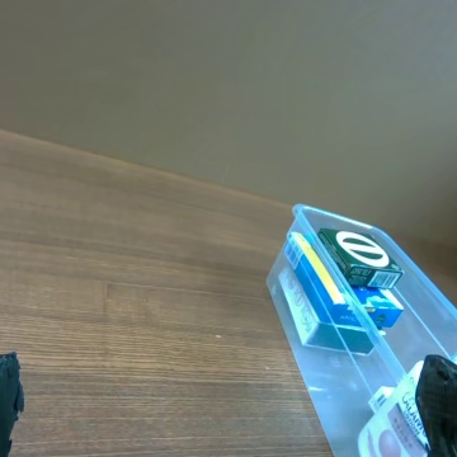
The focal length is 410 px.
Operator: In which lateral direction, left or right, does the green box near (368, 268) sit relative to the gripper? Tell me briefly.
Robot: Right, no doubt.
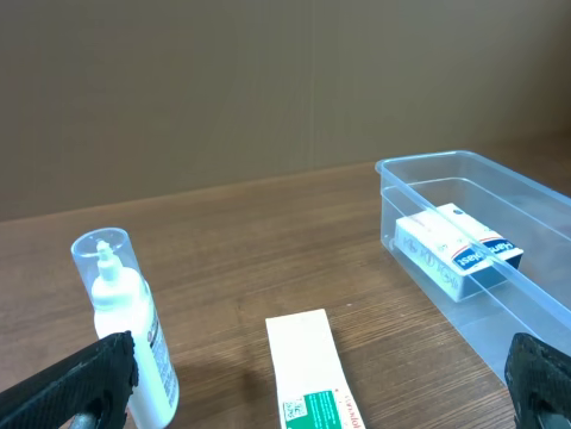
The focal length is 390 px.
Operator: In which lateral direction, left or right, does the bottle sit relative to the gripper? Tell me briefly.
Robot: Left, no doubt.
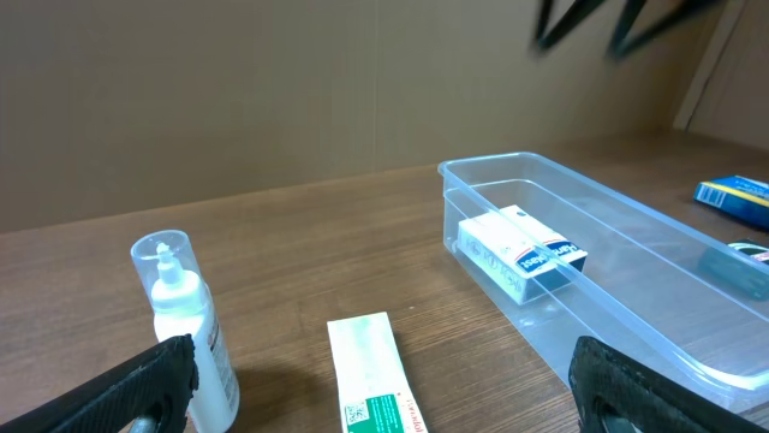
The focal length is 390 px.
Operator: In which lateral direction, left or right, does the bottle sit relative to the gripper? Tell me briefly.
Robot: Left, no doubt.
